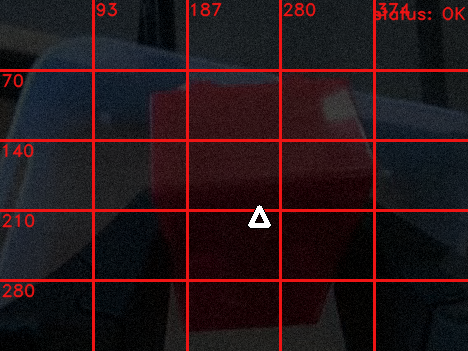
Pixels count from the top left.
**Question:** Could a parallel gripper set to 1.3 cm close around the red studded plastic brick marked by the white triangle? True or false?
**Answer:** false

